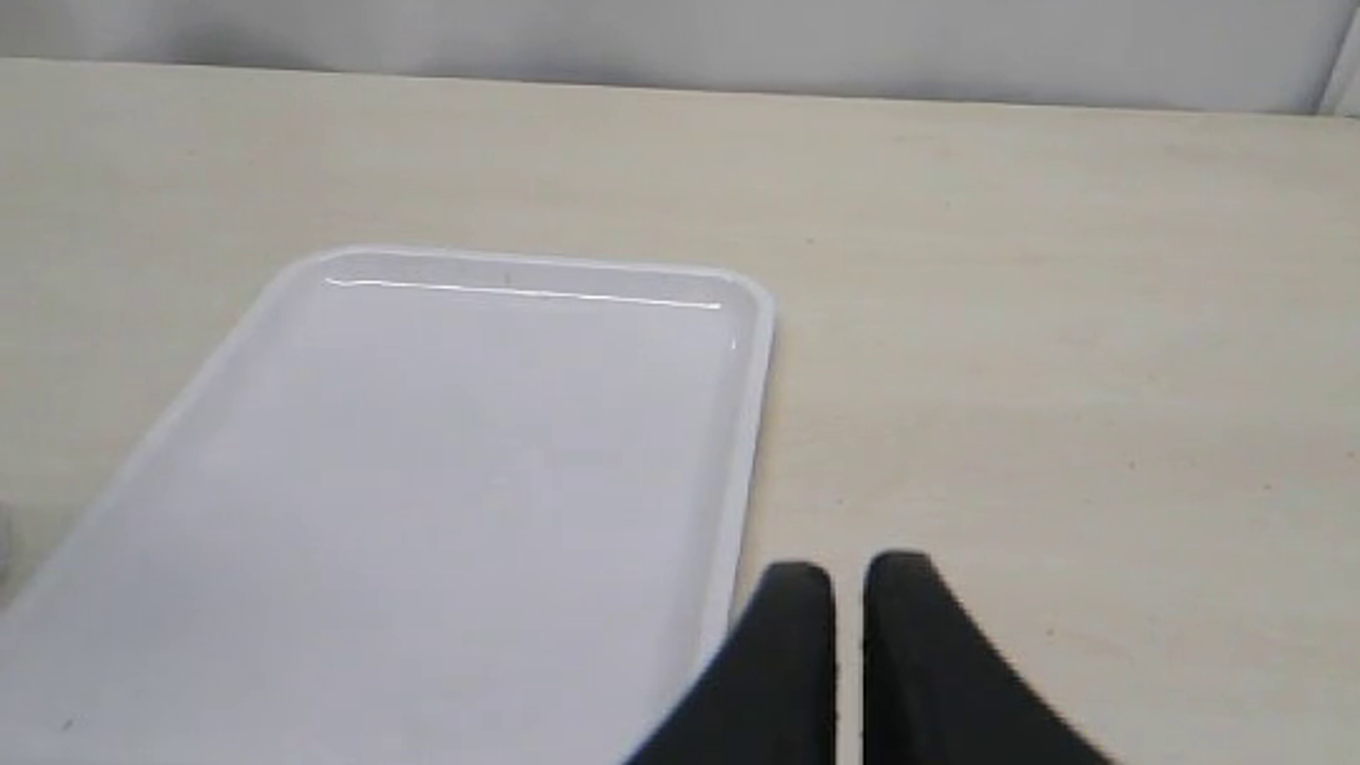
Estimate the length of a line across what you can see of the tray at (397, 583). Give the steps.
Real size: about 21.1 cm
Edge pixels: (83, 519), (736, 566)
Size in pixels = sqrt((736 - 83)^2 + (566 - 519)^2) = 655 px
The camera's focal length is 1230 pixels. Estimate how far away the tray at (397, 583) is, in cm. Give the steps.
Distance = focal length * real size / size in pixels = 1230 * 21.1 / 655 = 39.6 cm
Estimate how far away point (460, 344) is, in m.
0.498
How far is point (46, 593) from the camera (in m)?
0.377
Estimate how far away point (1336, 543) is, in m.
0.433
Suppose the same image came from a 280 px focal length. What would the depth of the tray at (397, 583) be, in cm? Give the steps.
Distance = focal length * real size / size in pixels = 280 * 21.1 / 655 = 9.0 cm
